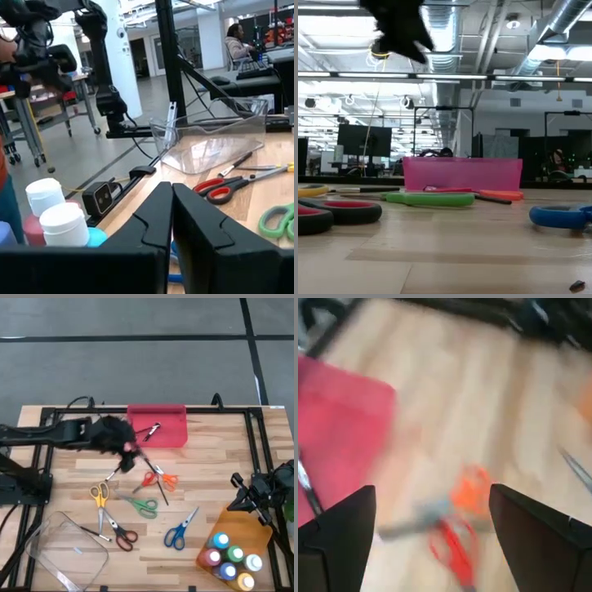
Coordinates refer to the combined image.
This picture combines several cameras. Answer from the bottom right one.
> Find the distance between the thin dark brush at (x=301, y=478) and the camera. In mm, please. Digits only.
350
> In the left-right direction, how far is the thin dark brush at (x=301, y=478) from the fingers in mm?
159 left
